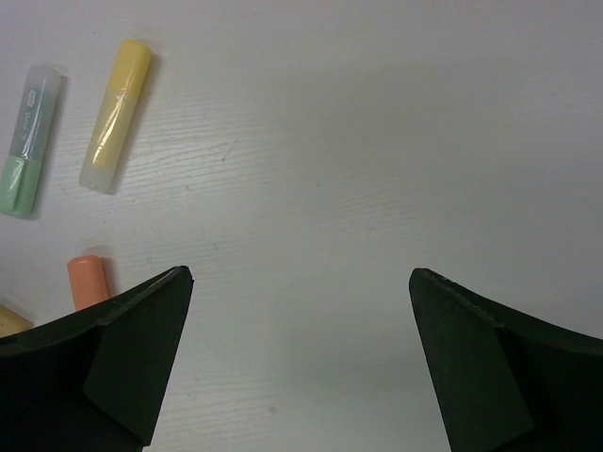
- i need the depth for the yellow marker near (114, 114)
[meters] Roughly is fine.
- 0.28 m
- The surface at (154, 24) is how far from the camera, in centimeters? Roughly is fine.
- 29 cm
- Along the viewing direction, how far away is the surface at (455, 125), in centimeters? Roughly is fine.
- 28 cm
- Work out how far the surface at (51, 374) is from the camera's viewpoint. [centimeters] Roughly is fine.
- 7 cm
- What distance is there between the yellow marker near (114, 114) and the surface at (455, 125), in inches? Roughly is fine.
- 10 in
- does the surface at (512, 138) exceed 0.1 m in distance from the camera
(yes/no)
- Yes
